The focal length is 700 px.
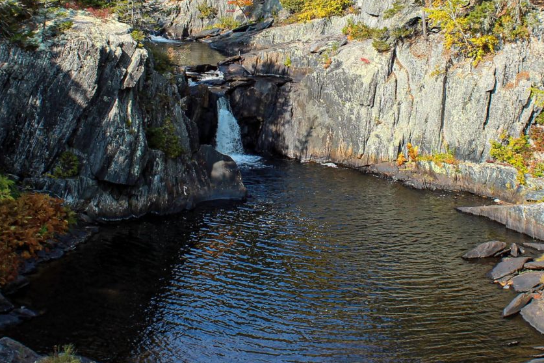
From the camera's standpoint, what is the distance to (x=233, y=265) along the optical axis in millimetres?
37675

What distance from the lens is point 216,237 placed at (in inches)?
1637

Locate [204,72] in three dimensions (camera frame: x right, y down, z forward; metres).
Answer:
(-6.20, -10.25, 65.06)

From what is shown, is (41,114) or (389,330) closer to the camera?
(389,330)

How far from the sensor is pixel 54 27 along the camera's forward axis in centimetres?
4194

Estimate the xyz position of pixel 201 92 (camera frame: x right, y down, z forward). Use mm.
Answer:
(-5757, -7564, 58437)

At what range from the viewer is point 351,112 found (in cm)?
5804

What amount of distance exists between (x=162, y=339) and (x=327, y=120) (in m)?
32.7

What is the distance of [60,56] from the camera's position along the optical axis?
4117cm

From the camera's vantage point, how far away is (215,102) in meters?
60.6

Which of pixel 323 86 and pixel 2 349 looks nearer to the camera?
pixel 2 349

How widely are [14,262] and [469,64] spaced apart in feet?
116

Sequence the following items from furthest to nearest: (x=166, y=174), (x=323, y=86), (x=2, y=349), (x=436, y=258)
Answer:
(x=323, y=86)
(x=166, y=174)
(x=436, y=258)
(x=2, y=349)

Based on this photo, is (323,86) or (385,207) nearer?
(385,207)

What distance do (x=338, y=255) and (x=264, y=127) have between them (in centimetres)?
2560

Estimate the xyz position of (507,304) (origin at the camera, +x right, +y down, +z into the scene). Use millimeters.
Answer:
(10964, 5588, 32852)

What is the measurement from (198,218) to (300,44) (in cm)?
2608

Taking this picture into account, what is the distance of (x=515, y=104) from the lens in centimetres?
5054

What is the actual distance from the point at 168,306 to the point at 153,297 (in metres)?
1.21

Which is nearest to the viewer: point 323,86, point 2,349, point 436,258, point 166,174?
point 2,349

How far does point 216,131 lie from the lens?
2380 inches

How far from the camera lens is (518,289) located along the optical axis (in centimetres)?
3418

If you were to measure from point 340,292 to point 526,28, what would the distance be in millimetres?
28516
